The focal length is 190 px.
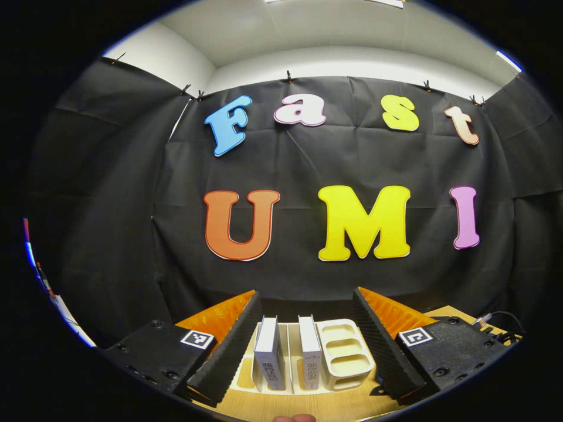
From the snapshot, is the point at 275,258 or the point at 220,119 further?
the point at 220,119

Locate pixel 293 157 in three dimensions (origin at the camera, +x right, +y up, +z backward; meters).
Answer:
(0.041, 0.225, -0.669)

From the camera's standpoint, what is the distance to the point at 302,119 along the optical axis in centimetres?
69.1

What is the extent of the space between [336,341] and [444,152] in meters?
0.898

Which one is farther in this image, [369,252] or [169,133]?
[169,133]

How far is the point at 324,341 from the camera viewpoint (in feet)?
0.965

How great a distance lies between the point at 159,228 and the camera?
2.008ft

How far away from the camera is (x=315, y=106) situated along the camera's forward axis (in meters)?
0.693

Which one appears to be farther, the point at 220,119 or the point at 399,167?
the point at 220,119

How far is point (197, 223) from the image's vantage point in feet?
2.147

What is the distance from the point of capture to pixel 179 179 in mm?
666

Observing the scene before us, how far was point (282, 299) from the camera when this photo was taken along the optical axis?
1.926 feet

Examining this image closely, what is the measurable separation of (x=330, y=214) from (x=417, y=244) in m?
0.359

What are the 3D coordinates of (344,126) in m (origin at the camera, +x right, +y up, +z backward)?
(0.245, 0.396, -0.658)

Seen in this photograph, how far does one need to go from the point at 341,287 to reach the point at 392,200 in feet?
1.296

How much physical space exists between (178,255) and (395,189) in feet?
2.810

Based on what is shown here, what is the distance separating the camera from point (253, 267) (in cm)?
61.3

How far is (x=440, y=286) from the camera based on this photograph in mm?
484

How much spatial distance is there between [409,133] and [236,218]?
0.833m

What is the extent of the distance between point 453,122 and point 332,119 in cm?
68.2

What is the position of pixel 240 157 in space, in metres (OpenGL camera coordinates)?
(-0.168, 0.235, -0.694)
